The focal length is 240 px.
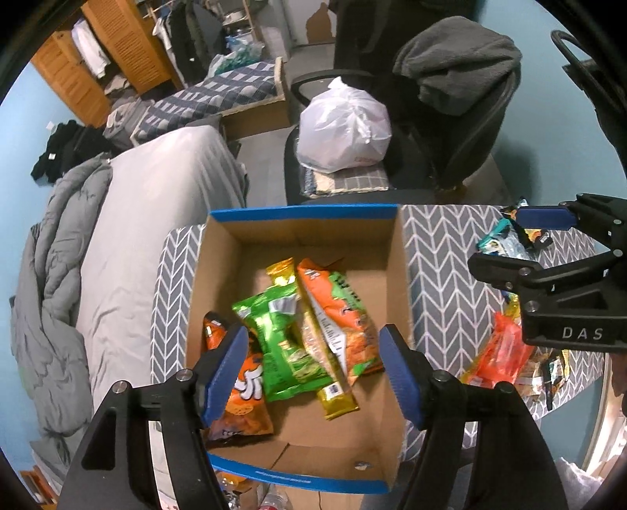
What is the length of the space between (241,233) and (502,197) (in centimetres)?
89.0

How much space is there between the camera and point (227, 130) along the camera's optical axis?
1.296m

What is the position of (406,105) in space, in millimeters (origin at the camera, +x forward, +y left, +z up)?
(563, -281, 473)

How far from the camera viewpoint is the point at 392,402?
22.5 cm

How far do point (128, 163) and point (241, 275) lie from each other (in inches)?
45.55

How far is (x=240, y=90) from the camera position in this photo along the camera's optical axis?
41.54 inches

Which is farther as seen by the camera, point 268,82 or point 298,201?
point 268,82

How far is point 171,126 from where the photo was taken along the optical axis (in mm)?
1146

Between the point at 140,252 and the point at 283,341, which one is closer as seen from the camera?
the point at 283,341

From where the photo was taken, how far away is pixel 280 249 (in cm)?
34.8

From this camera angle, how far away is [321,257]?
33.8 cm

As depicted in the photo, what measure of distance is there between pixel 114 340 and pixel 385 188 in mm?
1016

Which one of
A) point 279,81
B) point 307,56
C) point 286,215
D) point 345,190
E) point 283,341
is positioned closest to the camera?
point 283,341

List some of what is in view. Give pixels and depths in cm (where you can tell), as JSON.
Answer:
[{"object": "green bag", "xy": [286, 341], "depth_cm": 23.6}, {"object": "rumpled duvet", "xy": [47, 298]}, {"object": "grey bed", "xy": [157, 204], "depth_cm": 76.0}, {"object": "orange-green bag", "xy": [337, 310], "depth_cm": 25.3}, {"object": "cardboard box", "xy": [396, 275]}, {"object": "black office chair", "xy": [451, 130], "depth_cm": 40.6}]

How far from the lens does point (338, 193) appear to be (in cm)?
57.3

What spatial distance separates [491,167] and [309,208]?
884mm

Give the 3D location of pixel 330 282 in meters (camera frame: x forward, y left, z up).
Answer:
(0.262, -0.020, -0.020)

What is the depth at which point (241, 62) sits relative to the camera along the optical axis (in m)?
1.194
